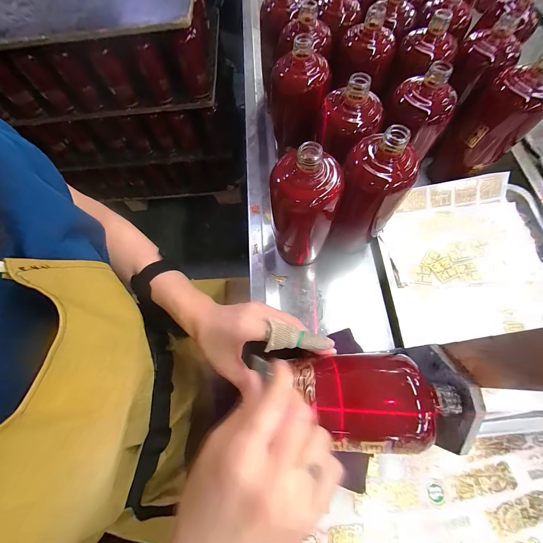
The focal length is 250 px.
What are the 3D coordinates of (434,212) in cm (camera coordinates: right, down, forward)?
(27.3, -9.9, 41.8)

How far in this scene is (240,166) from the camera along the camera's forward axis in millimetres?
1115

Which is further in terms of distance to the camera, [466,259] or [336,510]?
[466,259]

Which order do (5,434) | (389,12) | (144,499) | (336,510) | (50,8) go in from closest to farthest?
(5,434)
(336,510)
(144,499)
(389,12)
(50,8)

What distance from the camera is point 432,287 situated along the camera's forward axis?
0.377 metres

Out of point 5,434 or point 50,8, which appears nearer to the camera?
point 5,434

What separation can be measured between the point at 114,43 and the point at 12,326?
0.866 m

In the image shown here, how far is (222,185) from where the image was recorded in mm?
1189

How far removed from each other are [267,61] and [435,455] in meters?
0.661

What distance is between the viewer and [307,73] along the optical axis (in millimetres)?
333

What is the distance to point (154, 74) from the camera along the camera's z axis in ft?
2.450

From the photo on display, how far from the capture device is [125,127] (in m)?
0.956

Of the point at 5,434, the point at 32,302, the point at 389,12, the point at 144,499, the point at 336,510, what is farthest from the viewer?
the point at 389,12

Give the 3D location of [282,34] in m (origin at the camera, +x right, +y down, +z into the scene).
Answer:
(0.016, -0.367, 0.386)

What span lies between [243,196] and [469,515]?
1.190 metres

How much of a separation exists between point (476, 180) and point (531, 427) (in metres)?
0.351

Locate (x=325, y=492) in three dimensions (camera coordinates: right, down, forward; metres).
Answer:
(0.035, 0.145, 0.164)

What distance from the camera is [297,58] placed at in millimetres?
324

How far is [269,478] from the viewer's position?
149mm

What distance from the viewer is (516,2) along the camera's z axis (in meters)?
0.397

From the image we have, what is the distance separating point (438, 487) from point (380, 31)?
59.5 centimetres

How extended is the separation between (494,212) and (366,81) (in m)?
0.318

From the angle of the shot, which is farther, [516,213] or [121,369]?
[516,213]
